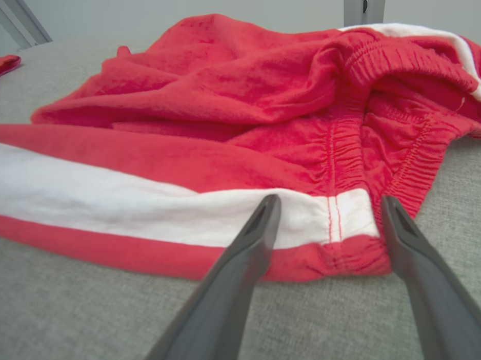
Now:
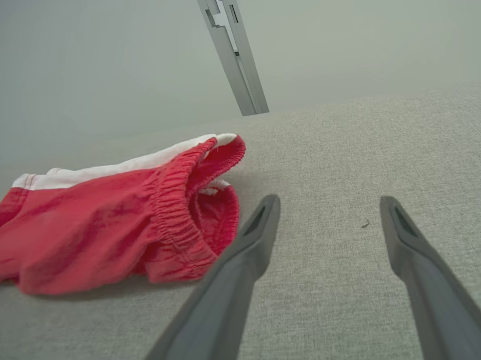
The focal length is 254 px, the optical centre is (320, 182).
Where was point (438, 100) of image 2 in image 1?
out of view
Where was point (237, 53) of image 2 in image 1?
out of view
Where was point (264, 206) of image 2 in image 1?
on the gripper
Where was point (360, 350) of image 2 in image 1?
out of view
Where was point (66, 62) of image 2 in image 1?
out of view
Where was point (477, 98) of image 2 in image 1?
out of view
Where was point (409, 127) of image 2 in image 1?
out of view
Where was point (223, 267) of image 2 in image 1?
on the gripper
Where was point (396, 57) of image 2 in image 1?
out of view
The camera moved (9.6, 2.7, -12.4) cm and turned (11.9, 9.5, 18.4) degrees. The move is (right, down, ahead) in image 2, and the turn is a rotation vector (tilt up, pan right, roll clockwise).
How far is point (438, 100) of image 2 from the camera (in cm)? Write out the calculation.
In image 1: out of view, so can't triangulate
Estimated depth ~ 32.7 cm
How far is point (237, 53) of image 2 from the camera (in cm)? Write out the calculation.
In image 1: out of view, so can't triangulate
Estimated depth ~ 60.1 cm
